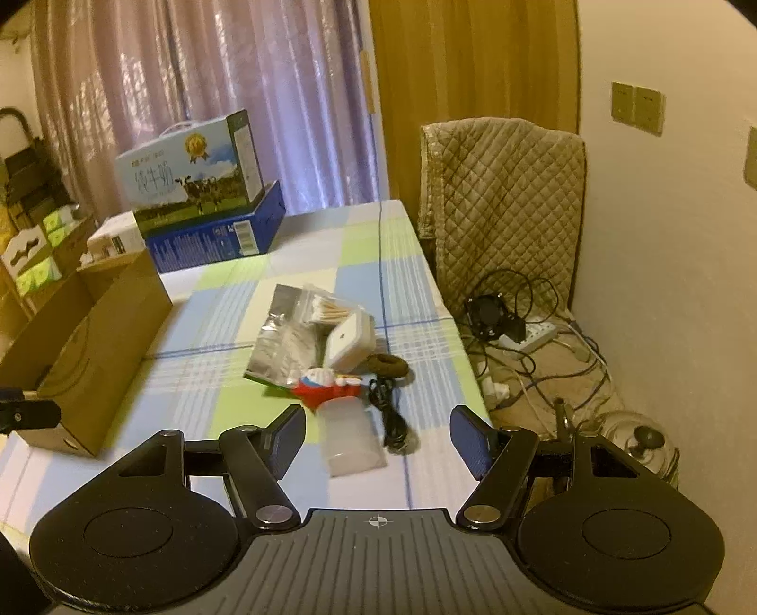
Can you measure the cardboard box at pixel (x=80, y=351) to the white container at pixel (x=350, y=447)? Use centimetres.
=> Looks like 37.0 cm.
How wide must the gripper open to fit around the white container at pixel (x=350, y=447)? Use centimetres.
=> I'd put it at 5.5 cm.
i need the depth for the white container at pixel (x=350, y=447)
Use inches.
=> The camera is 13.3 in from the white container at pixel (x=350, y=447).
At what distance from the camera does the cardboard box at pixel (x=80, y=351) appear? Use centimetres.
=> That's 34.1 cm.
